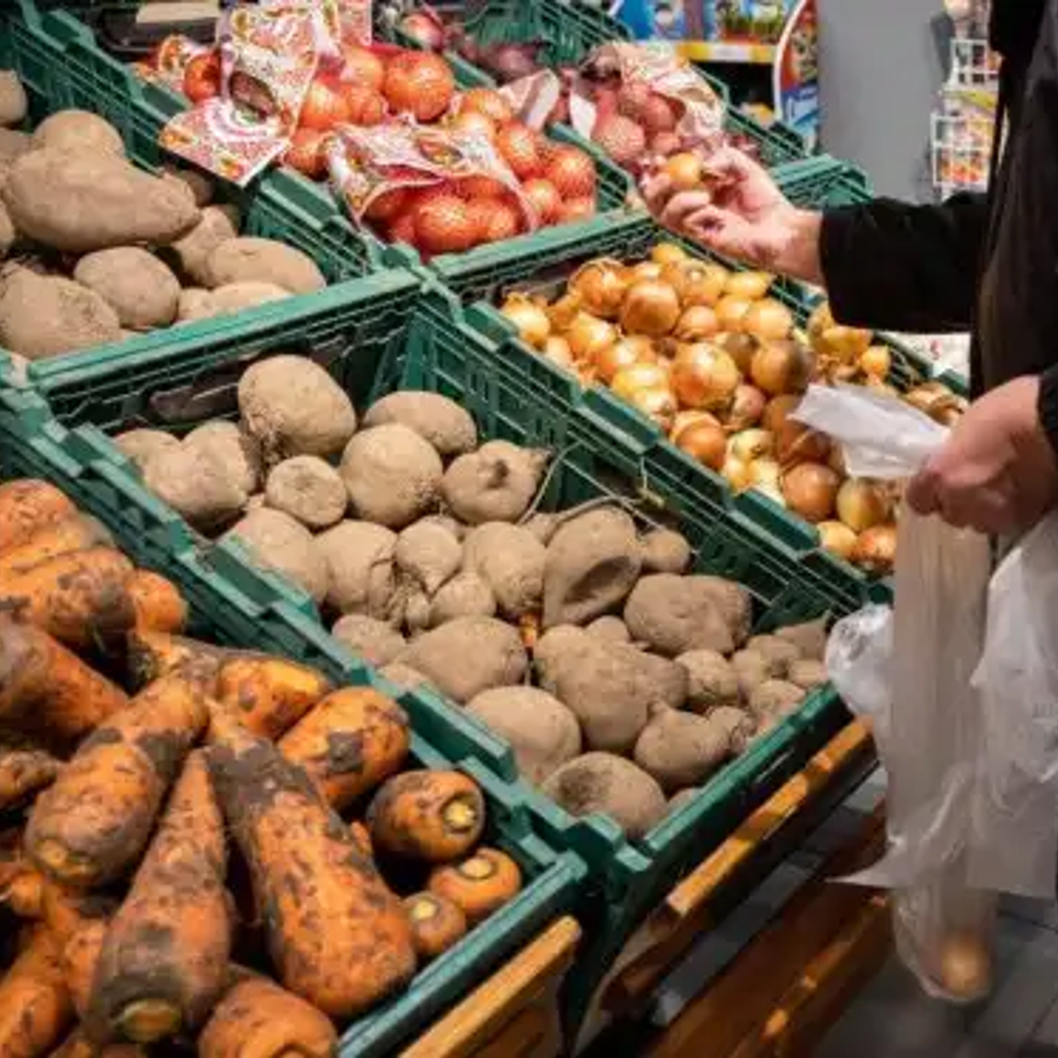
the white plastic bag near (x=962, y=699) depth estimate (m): 1.30
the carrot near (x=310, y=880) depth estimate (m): 1.14
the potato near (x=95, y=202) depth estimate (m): 1.60
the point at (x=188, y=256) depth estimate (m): 1.68
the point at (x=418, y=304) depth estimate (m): 1.67
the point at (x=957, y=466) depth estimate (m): 1.13
